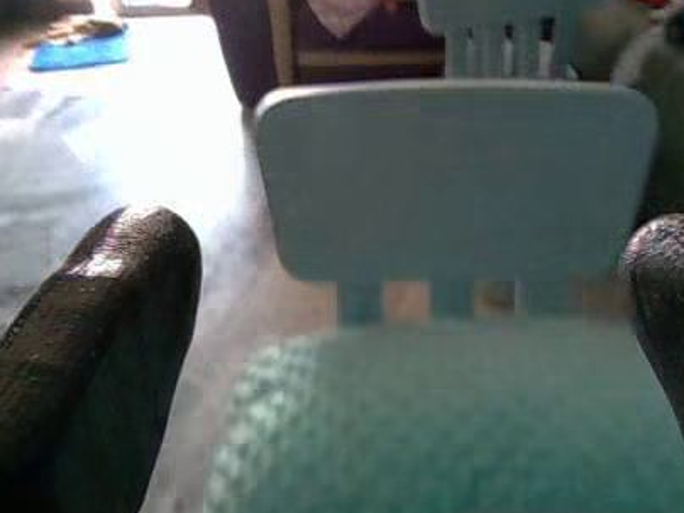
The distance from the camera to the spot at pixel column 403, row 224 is 68.5 cm.
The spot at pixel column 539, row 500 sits 50.8 cm from the camera.
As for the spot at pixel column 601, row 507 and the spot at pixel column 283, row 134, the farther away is the spot at pixel column 283, row 134.
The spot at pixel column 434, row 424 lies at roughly 54.5 cm from the camera.
